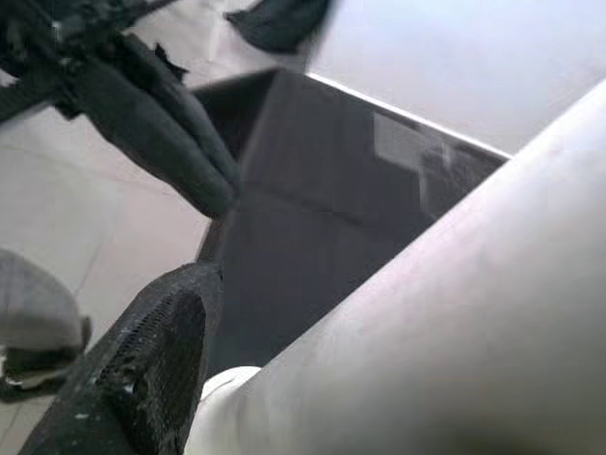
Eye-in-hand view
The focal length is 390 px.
- how far away is the surface at (364,345) from the camera in this shot
Measure in mm. Tell me briefly.
- 80 mm.
- Is the surface at (497,418) in excess of 150 mm from the lens? True or false?
- False.
- Does the camera see the surface at (196,310) at a greater distance than the surface at (516,387)? True or false?
- True.
- what depth is the surface at (133,352) at
Measure in mm. Tell me briefly.
- Approximately 64 mm.
